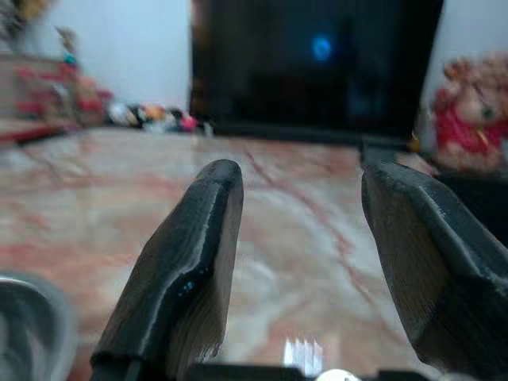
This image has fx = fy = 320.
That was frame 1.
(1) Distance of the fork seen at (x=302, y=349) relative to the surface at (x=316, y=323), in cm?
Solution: About 2.7 cm
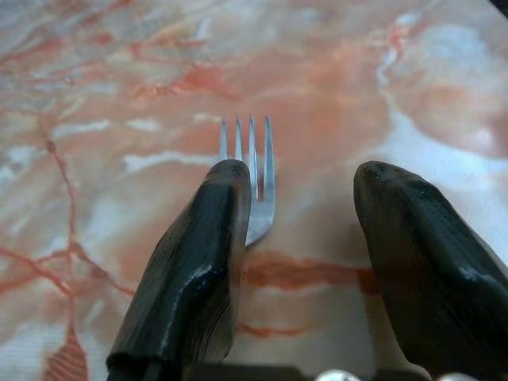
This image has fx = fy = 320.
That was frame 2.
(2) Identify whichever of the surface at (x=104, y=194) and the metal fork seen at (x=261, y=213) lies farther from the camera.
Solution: The surface at (x=104, y=194)
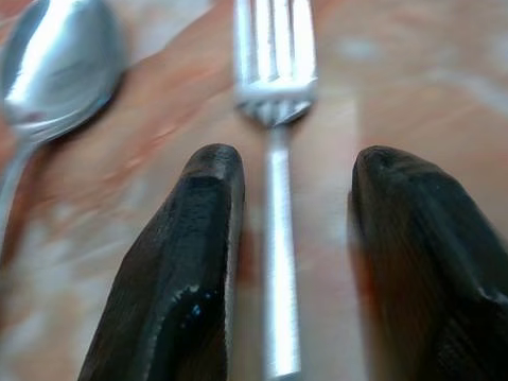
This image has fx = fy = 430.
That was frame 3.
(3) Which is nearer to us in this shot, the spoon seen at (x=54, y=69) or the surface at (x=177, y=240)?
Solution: The surface at (x=177, y=240)
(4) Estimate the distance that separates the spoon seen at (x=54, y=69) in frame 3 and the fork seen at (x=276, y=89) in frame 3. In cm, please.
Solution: About 6.5 cm
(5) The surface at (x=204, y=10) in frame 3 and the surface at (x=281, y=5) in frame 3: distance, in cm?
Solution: About 2.8 cm
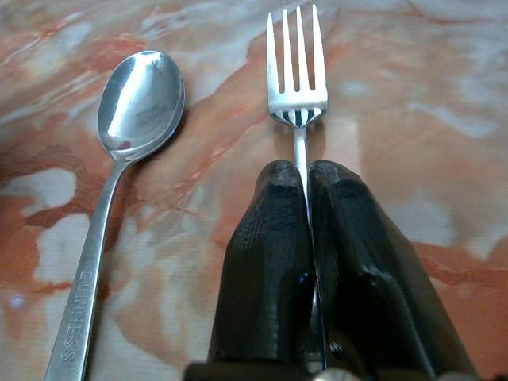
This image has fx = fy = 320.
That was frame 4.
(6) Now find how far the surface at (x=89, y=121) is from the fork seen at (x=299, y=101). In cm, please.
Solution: About 10.2 cm
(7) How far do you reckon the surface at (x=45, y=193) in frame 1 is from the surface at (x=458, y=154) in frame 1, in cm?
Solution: About 133.1 cm
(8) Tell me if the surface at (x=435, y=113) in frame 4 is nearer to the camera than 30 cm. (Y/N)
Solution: Y
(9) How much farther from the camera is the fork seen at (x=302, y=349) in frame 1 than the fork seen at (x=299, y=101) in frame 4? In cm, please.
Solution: 7.6 cm
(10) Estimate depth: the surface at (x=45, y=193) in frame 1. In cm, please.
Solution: About 42.3 cm
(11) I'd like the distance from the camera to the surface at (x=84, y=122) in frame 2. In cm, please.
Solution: About 18.5 cm
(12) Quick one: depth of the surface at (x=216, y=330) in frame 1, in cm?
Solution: About 6.6 cm
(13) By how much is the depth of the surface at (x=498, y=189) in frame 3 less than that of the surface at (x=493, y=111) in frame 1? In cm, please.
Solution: 106.1 cm
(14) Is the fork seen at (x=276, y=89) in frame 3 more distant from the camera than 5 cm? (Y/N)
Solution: Y
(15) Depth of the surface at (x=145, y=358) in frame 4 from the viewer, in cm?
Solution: About 8.9 cm
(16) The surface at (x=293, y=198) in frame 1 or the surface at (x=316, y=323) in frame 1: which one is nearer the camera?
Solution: The surface at (x=316, y=323) in frame 1
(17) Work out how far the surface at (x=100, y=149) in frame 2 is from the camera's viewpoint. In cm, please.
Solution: About 16.5 cm
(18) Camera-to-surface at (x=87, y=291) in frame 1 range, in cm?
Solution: About 25.1 cm
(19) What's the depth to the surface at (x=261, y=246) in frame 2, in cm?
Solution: About 11.0 cm
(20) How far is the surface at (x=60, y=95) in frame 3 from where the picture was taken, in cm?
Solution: About 12.0 cm
